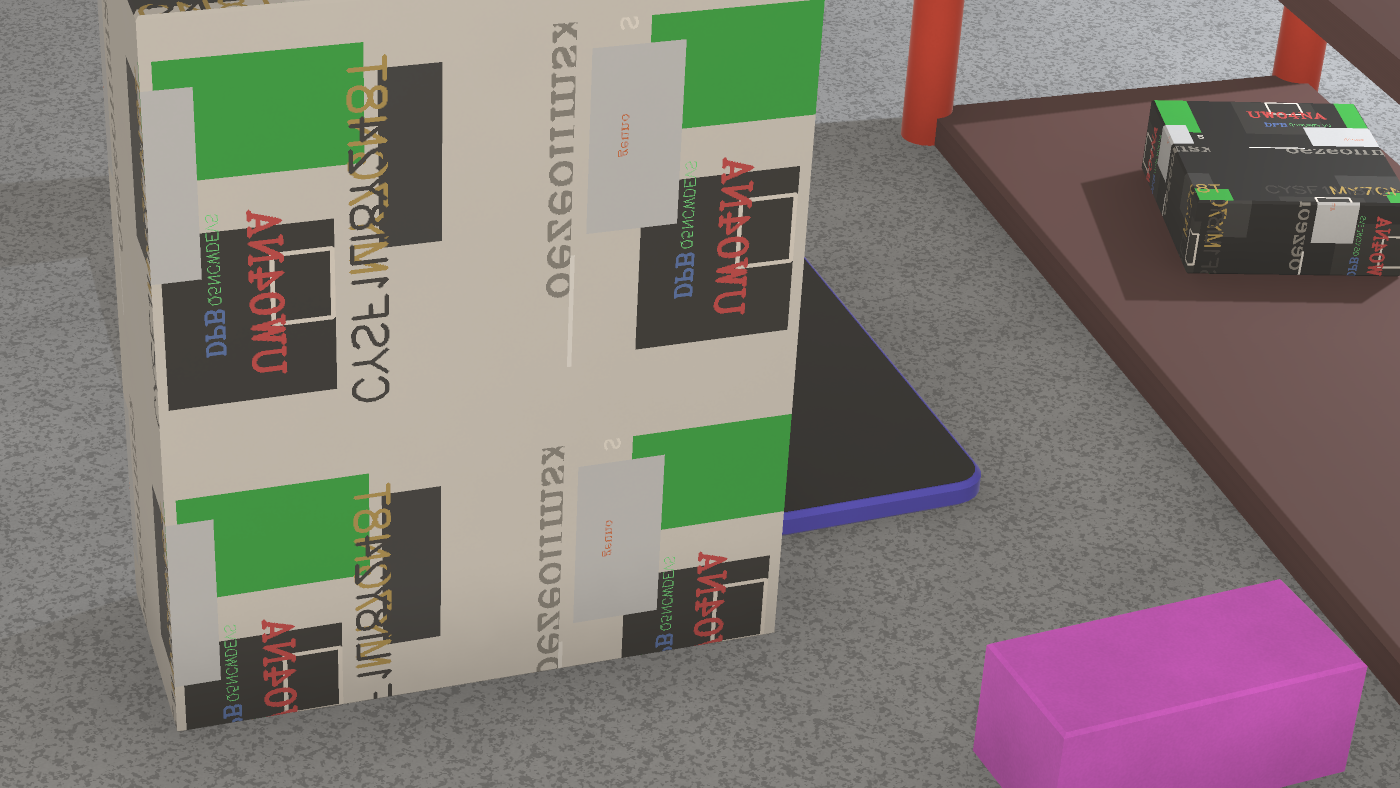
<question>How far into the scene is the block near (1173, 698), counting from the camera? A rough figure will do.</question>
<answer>72 cm</answer>
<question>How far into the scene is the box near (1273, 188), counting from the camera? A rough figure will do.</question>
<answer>96 cm</answer>
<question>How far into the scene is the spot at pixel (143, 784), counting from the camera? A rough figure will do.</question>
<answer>72 cm</answer>
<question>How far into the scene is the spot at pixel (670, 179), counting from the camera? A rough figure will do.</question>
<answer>70 cm</answer>
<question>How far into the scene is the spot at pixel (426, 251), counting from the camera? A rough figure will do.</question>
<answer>69 cm</answer>
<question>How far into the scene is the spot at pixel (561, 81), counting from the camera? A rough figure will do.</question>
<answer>68 cm</answer>
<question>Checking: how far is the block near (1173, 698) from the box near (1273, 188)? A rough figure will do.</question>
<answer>29 cm</answer>
